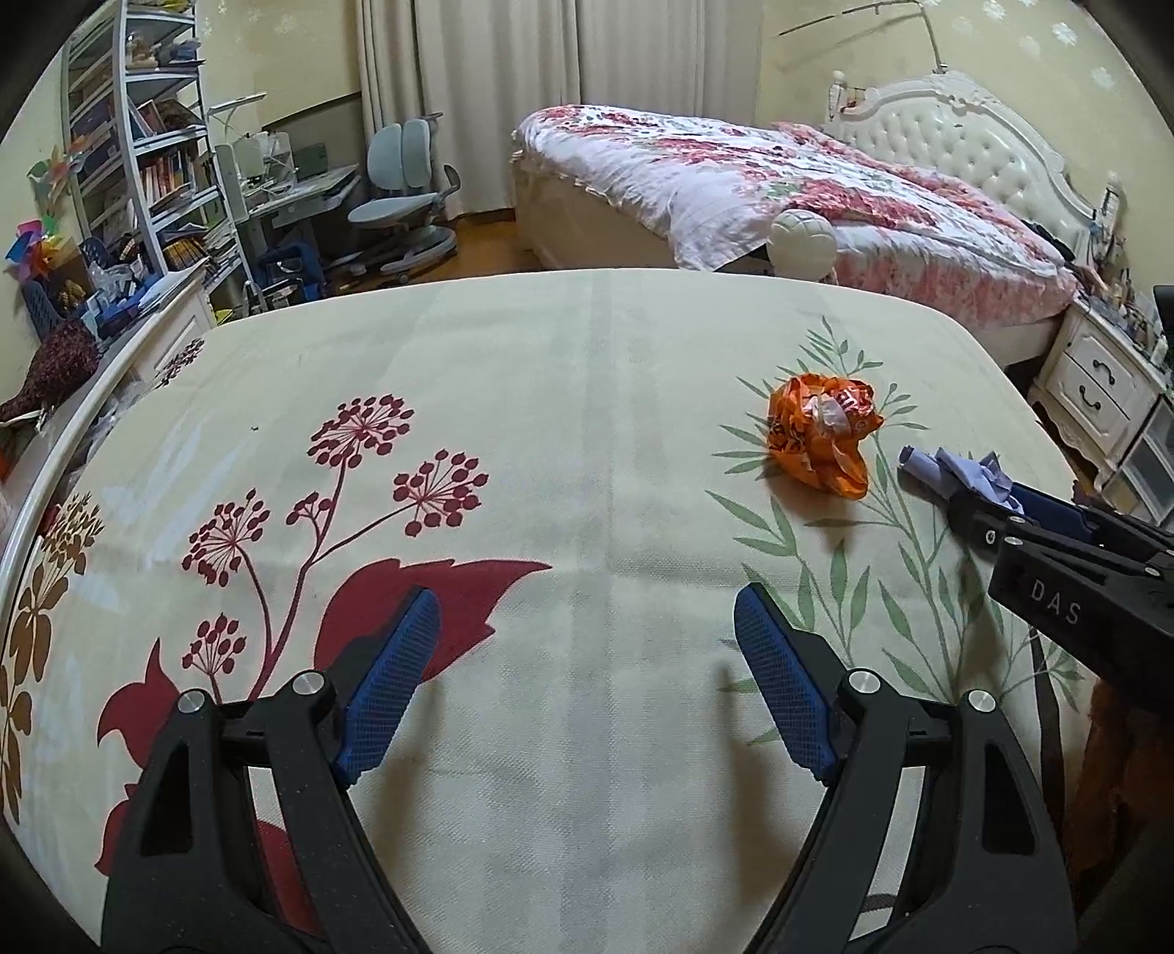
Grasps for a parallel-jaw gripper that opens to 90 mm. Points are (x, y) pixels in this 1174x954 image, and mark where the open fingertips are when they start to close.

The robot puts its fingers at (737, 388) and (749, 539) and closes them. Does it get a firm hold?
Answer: No

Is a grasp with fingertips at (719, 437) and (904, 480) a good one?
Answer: Yes

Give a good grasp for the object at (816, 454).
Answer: [[743, 481], [882, 432]]

